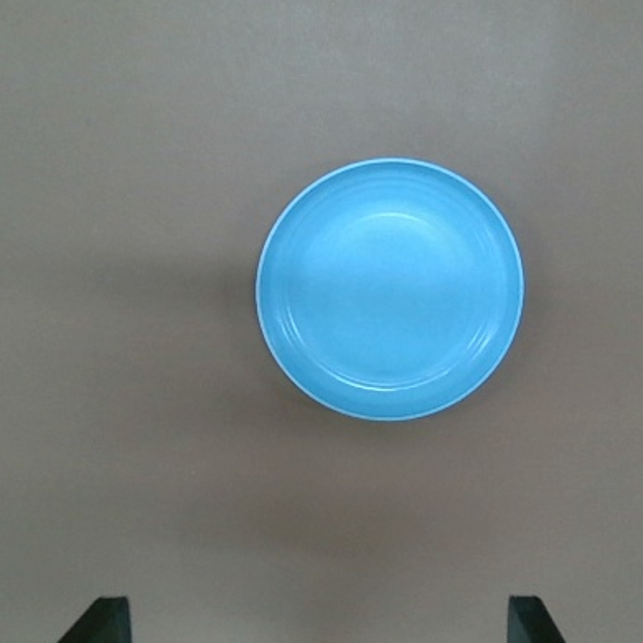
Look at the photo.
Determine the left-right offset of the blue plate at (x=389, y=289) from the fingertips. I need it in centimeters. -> right: 3.2 cm
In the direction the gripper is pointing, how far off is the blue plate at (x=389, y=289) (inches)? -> 13.2 in
